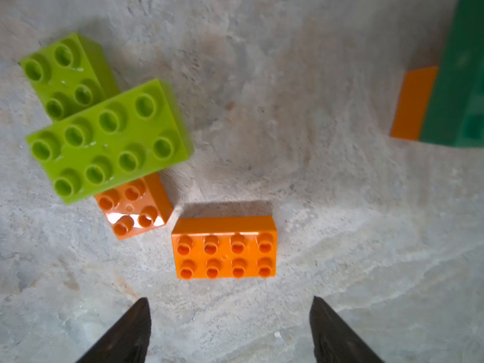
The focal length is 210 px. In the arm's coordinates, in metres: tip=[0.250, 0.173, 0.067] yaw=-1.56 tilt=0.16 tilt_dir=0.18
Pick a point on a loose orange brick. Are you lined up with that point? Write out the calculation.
Loose orange brick: pixel (224, 248)
Going straight down, the gripper lands at: (231, 255)
Error right in the image ≈ -0.004 m
Error up in the image ≈ 0.004 m
Image right, in the arm's axes = (cos(yaw), sin(yaw)) = (cos(-1.56), sin(-1.56)) = (0.011, -1.000)
Image up, in the arm's axes = (-sin(yaw), cos(yaw)) = (1.000, 0.011)
Move = error right × image right + error up × image up = -0.004 × (0.011, -1.000) + 0.004 × (1.000, 0.011) = (0.004, 0.004) m
Goal = tip + move = (0.250, 0.173) + (0.004, 0.004) = (0.254, 0.177) m
Distance to move = √(0.004² + 0.004²) = 0.006 m
Lined up (within 0.02 m)? 0.006 < 0.02, so yes
